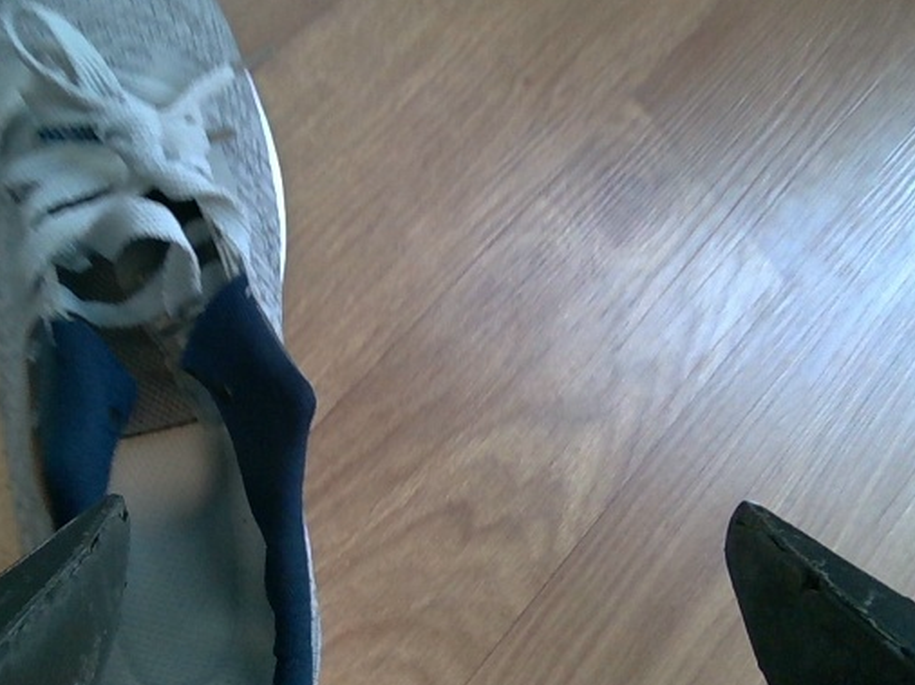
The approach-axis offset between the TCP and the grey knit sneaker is 0.081 m.
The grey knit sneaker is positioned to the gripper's left.
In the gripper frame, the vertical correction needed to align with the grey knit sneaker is 0.027 m up.
